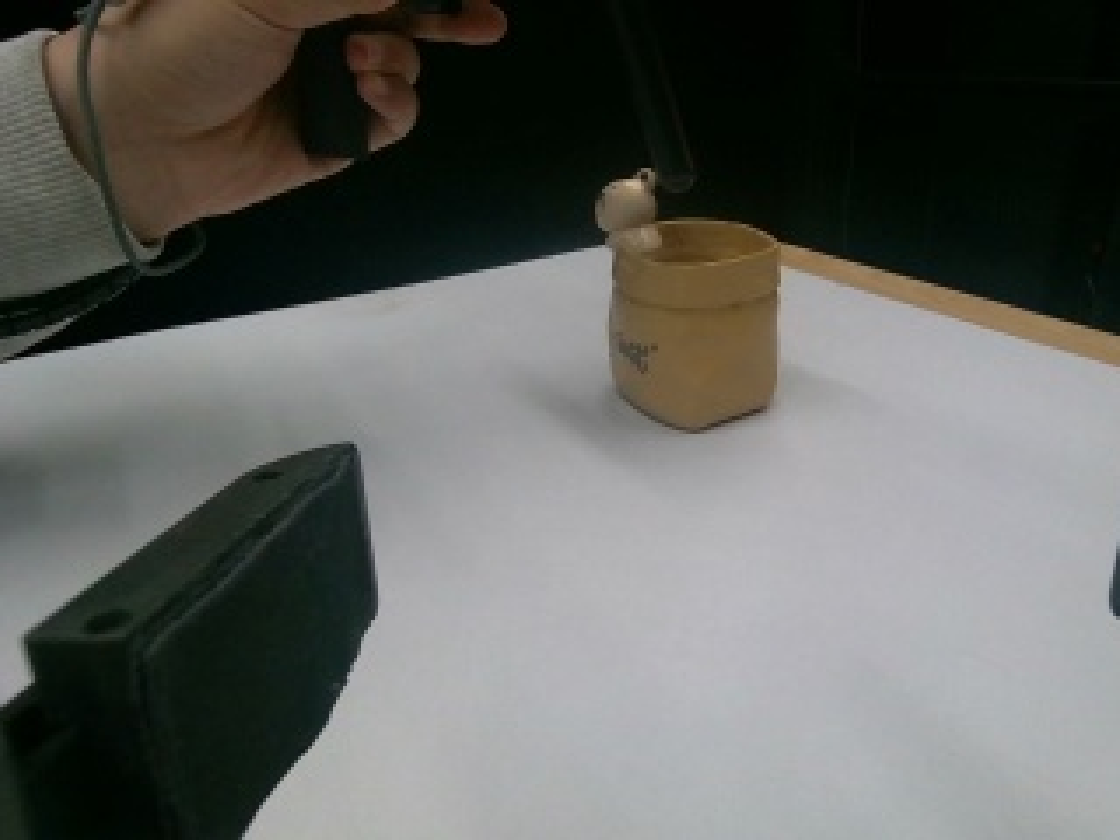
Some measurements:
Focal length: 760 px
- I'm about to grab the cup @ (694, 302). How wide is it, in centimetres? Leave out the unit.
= 7.3
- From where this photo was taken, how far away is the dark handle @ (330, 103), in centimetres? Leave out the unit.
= 28.6
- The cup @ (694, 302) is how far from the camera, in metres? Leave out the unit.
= 0.314
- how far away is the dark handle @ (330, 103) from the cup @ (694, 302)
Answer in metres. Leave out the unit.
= 0.158
